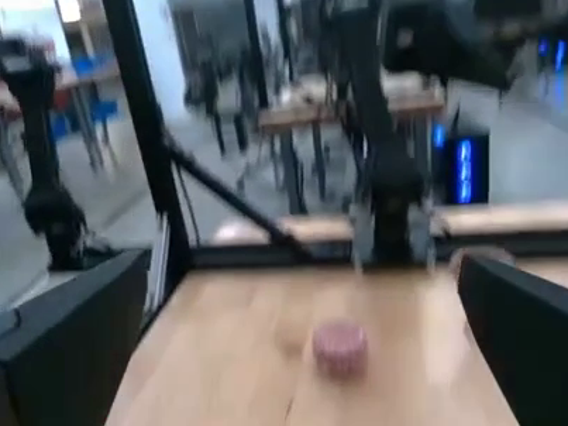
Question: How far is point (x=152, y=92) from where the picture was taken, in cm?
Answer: about 68.9 cm

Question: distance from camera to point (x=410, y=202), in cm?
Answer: about 69.0 cm

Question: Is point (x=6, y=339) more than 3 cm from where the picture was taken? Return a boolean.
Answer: true

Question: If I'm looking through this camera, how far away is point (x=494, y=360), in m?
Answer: about 0.097 m

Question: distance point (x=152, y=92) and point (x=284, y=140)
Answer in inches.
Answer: about 56.1 in

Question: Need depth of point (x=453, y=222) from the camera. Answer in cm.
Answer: about 79.7 cm

